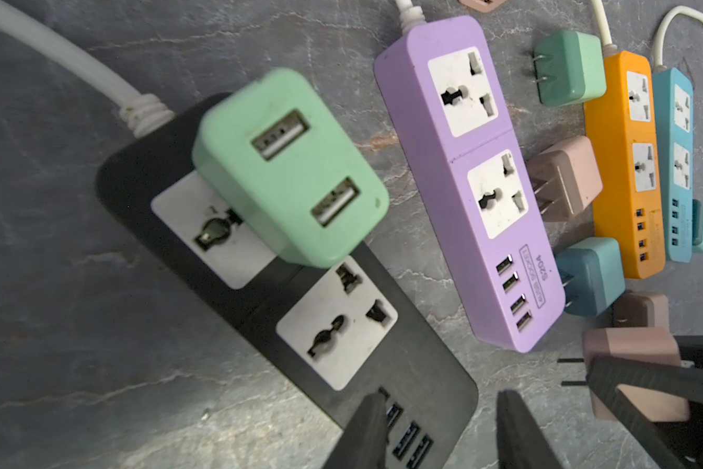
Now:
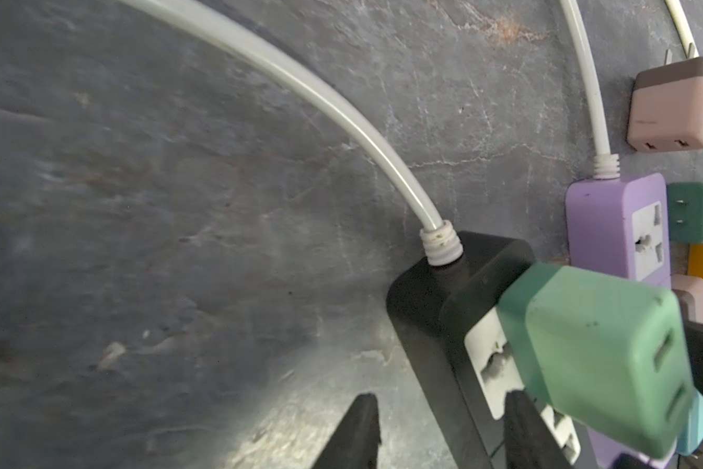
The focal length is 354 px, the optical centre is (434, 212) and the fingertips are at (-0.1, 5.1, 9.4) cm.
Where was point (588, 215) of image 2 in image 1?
[391, 78]
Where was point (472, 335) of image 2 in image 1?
[163, 201]
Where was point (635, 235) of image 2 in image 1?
[439, 86]
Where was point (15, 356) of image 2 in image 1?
out of view
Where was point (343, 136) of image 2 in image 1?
out of view
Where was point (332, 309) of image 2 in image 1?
[23, 213]
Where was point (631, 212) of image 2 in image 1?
[424, 59]
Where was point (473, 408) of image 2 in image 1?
[192, 282]
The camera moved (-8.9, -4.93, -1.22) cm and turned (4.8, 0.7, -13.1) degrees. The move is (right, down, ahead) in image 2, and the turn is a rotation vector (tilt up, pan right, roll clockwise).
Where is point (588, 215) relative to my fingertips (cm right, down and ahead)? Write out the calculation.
Same point in image 1: (391, 78)
Lens distortion: small
Corrected for the turn = (391, 78) rotated by (-4.8, -0.7, 13.1) degrees = (415, 104)
Parallax in x = 415 - 588 = -173 px
Pixels from centre = 415 - 434 = -19 px
Depth = (focal length · move right - pixels from centre · move ahead) / parallax = (354 · (-8.9) - (-19) · (-1.22)) / (-173) = (-3150.6 - 23.18) / (-173) = -3173.78 / (-173) = 18.3 cm
Right of the camera = (x - centre x) · depth / focal length = (588 - 434) · 18.3 / 354 = 8.0 cm
Down from the camera = (y - centre y) · depth / focal length = (215 - 212) · 18.3 / 354 = 0.2 cm
From the fingertips = (right, down, depth) - fingertips = (8.0, 0.2, 18.3) - (-0.1, 5.1, 9.4) = (8.1, -4.9, 8.9) cm
Between the fingers? no
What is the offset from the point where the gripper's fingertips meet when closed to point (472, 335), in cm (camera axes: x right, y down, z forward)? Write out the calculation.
Same point in image 1: (163, 201)
Lens distortion: small
Corrected for the turn = (163, 201) rotated by (-4.8, -0.7, 13.1) degrees = (164, 169)
Parallax in x = 164 - 472 = -308 px
Pixels from centre = 164 - 434 = -270 px
Depth = (focal length · move right - pixels from centre · move ahead) / parallax = (354 · (-8.9) - (-270) · (-1.22)) / (-308) = (-3150.6 - 329.4) / (-308) = -3480 / (-308) = 11.3 cm
Right of the camera ≈ 1.2 cm
Down from the camera ≈ 3.7 cm
From the fingertips = (right, down, depth) - fingertips = (1.2, 3.7, 11.3) - (-0.1, 5.1, 9.4) = (1.3, -1.4, 1.9) cm
Between the fingers? no
